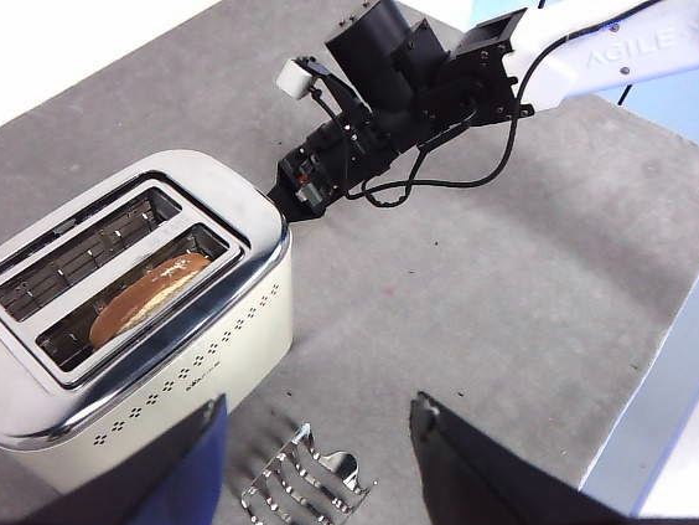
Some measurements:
the toaster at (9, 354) horizontal side vs hand: left
the toaster forward separation from fingertips along the gripper's pointing direction (cm): 22
